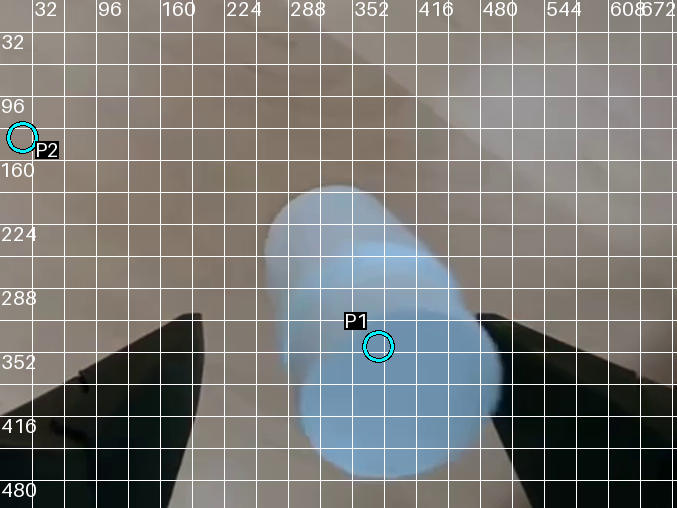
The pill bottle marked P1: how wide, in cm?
3.5 centimetres
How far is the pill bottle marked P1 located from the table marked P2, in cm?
10.7 centimetres
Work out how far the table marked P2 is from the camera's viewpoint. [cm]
13.1 centimetres
